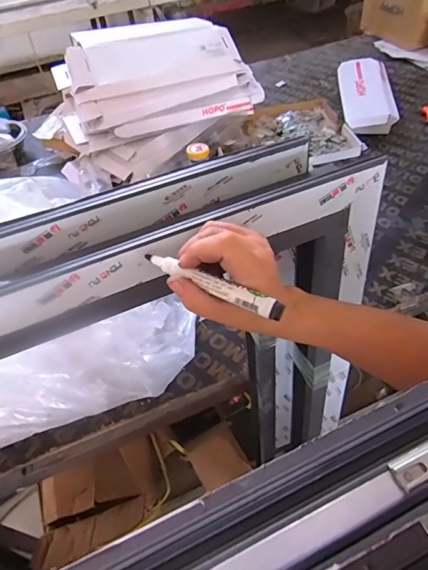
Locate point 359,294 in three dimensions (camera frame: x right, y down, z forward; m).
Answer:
(0.184, 0.011, 0.525)

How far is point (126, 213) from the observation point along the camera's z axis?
399 mm

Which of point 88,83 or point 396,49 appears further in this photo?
point 396,49

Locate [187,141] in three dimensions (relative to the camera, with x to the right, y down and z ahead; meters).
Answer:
(-0.082, -0.447, 1.284)

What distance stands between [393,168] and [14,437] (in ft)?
3.77

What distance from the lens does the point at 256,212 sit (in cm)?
38.3

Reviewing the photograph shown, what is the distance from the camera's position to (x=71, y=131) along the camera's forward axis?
3.950ft

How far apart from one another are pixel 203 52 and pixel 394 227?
75.2 centimetres

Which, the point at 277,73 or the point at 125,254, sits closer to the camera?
the point at 125,254

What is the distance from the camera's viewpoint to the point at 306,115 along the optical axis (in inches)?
55.92

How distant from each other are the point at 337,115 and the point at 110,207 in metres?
1.24

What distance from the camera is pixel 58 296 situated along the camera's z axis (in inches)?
13.66

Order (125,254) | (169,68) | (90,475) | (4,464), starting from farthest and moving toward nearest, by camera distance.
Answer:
(169,68) > (90,475) > (4,464) > (125,254)

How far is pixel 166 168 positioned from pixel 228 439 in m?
0.85

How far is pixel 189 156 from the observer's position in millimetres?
1117

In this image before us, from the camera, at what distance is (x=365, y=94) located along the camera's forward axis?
57.83 inches

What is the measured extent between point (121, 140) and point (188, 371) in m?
0.71

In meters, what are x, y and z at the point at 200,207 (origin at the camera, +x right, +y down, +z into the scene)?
(-0.014, -0.080, 0.425)

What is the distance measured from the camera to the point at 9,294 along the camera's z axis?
1.081 ft

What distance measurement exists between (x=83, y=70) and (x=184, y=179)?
3.064 ft

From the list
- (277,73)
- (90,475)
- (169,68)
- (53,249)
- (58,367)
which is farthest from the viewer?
(277,73)

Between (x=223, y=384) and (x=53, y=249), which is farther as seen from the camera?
(x=223, y=384)

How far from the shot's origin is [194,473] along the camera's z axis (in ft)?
4.04
